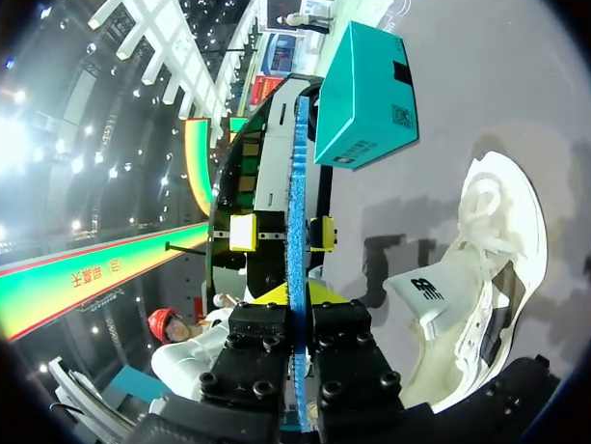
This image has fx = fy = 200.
### Okay, the spot at pixel (x=310, y=43) versus the spot at pixel (x=402, y=306): which one's closer to the camera?
The spot at pixel (x=402, y=306)

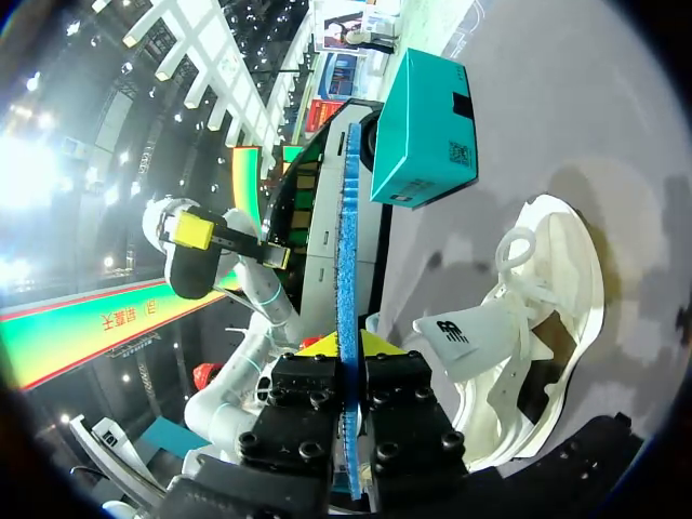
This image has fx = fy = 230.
### Okay, the spot at pixel (x=404, y=141) versus the spot at pixel (x=172, y=123): which one's closer to the camera?
The spot at pixel (x=404, y=141)

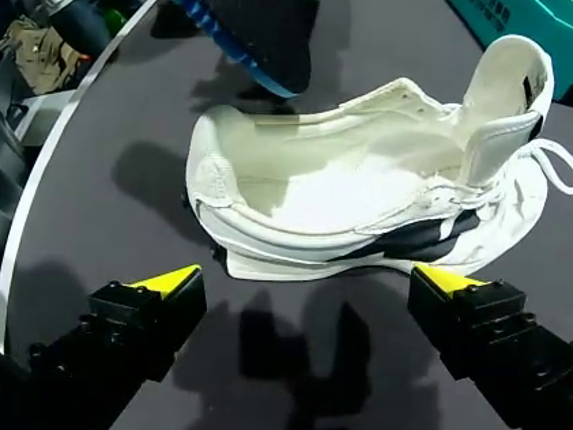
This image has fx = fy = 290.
### Okay, the spot at pixel (x=474, y=42) versus the spot at pixel (x=260, y=63): which one's closer to the camera?
The spot at pixel (x=260, y=63)

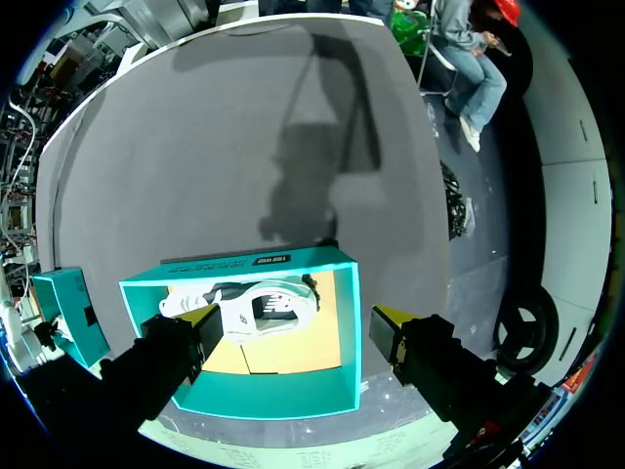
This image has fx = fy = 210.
### Okay, the spot at pixel (x=195, y=108) versus the spot at pixel (x=467, y=207): which one's closer to the camera?
The spot at pixel (x=195, y=108)

